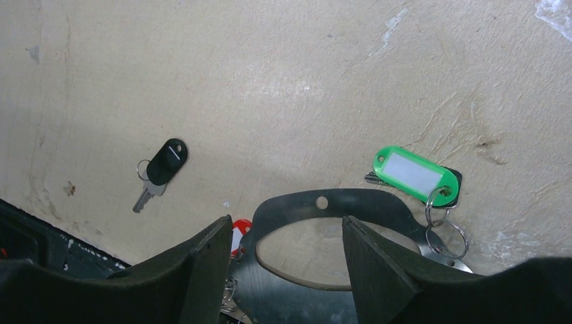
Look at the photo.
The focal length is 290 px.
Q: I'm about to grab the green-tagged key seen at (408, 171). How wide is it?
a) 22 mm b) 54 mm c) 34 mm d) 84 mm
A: a
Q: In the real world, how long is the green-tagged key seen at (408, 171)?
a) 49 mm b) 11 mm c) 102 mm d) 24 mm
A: a
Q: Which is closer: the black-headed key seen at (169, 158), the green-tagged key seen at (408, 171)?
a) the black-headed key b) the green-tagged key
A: b
